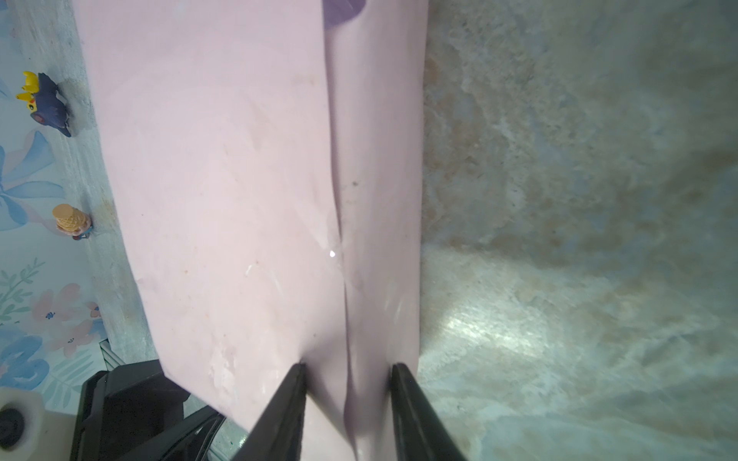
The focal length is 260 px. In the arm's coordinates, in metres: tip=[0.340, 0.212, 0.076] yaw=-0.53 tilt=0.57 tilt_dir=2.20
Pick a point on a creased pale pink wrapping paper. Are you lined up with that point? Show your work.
Creased pale pink wrapping paper: pixel (221, 125)
Spot straight below the gripper: (354, 378)
Gap right in the picture ≈ -0.041 m
Gap up in the picture ≈ 0.082 m
Picture right, in the arm's axes = (cos(yaw), sin(yaw)) = (cos(-0.53), sin(-0.53)) = (0.863, -0.506)
Picture up, in the arm's axes = (-sin(yaw), cos(yaw)) = (0.506, 0.863)
Move = gap right · picture right + gap up · picture up = -0.041 · (0.863, -0.506) + 0.082 · (0.506, 0.863) = (0.006, 0.092) m
Goal = tip + move = (0.340, 0.212) + (0.006, 0.092) = (0.346, 0.304) m
Length of the move = √(0.006² + 0.092²) = 0.092 m
Lined up (within 0.02 m)? 0.092 ≥ 0.02, so no
